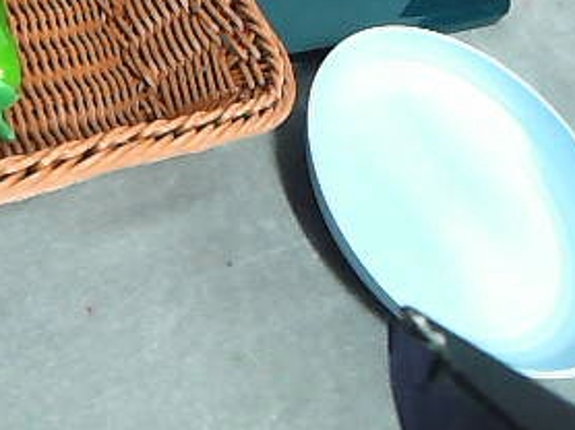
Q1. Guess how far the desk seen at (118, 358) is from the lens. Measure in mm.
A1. 357 millimeters

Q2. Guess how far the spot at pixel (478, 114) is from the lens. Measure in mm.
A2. 554 millimeters

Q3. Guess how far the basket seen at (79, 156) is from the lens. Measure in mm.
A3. 310 millimeters

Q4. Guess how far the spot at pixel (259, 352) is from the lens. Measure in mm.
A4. 395 millimeters

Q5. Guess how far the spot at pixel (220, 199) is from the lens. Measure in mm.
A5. 422 millimeters

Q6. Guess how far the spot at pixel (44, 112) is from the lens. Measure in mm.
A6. 378 millimeters

